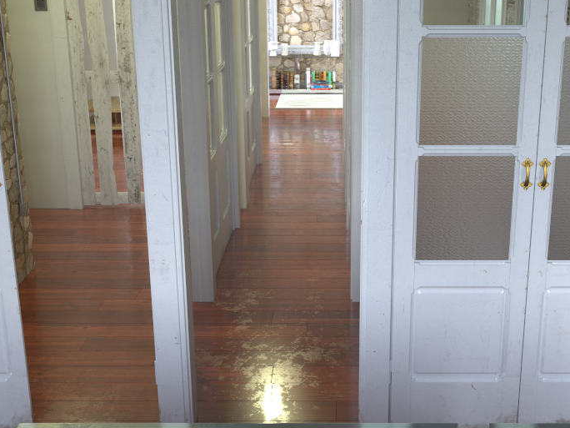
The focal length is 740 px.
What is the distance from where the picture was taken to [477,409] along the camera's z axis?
2.98 meters

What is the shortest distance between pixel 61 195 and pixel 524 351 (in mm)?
4016

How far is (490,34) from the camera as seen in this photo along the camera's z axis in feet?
8.23

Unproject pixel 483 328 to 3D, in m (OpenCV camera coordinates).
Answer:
(0.78, 0.45, 2.88)

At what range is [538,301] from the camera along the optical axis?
2.81 m

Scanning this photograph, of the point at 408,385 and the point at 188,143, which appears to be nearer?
the point at 408,385

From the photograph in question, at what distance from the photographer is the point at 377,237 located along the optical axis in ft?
9.04

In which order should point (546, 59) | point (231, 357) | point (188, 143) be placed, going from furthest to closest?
point (188, 143) > point (231, 357) > point (546, 59)

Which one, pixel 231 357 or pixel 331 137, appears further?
pixel 331 137

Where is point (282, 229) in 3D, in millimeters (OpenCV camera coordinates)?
(-13, 105, 5304)

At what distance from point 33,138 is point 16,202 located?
137 centimetres

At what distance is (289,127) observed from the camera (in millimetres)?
8543

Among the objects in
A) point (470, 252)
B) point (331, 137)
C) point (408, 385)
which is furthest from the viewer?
point (331, 137)

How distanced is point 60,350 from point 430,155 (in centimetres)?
214

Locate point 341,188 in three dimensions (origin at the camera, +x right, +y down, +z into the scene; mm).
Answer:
(476, -219, 6220)

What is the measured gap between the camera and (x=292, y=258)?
15.7 ft

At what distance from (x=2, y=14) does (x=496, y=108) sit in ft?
9.56

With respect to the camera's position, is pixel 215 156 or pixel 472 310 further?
pixel 215 156

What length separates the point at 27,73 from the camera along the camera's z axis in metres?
5.52

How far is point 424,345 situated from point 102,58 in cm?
360

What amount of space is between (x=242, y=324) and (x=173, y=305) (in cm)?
109

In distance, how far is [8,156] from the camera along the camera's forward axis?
431cm

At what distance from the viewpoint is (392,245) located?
2.80m
